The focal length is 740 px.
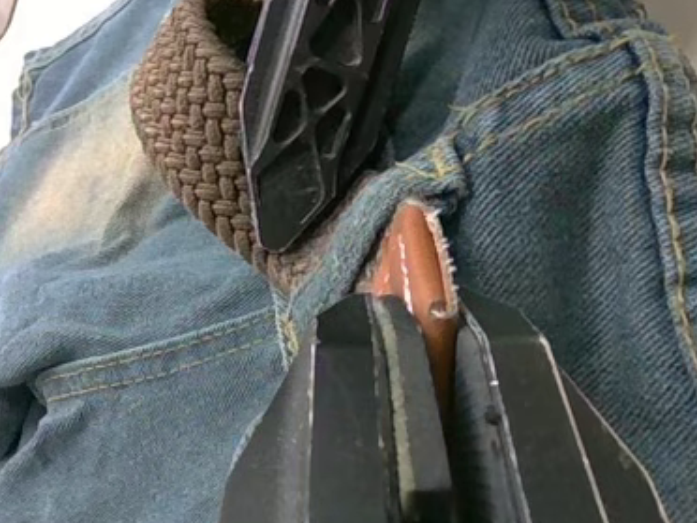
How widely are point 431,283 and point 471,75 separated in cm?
6.2

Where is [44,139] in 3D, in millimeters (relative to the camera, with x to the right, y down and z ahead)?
(-164, -65, 403)

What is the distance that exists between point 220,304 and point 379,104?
0.093 metres

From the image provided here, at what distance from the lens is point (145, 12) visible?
37.9 cm

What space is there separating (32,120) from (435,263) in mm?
401

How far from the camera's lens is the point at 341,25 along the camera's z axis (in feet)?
0.479

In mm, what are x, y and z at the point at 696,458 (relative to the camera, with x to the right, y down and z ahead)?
(52, 29, 107)

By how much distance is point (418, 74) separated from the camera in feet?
0.570

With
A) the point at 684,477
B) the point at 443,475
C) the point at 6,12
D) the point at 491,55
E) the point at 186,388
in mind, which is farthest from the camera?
the point at 6,12

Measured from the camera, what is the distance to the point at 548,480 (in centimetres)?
6.0

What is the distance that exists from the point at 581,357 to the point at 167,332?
0.150 metres

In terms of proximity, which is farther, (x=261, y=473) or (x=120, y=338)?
(x=120, y=338)

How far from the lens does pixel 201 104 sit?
177 mm

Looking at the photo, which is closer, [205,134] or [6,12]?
[205,134]

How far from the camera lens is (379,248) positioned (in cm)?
12.7

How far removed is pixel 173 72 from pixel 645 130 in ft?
0.370

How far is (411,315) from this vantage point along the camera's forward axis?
84 millimetres

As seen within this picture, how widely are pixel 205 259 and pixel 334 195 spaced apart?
0.294ft

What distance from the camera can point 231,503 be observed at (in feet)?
0.207

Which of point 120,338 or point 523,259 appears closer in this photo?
point 523,259

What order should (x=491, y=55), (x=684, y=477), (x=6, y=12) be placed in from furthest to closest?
(x=6, y=12) → (x=491, y=55) → (x=684, y=477)

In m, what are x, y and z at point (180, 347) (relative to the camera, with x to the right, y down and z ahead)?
(-0.051, 0.026, 0.225)

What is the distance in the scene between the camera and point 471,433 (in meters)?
0.072
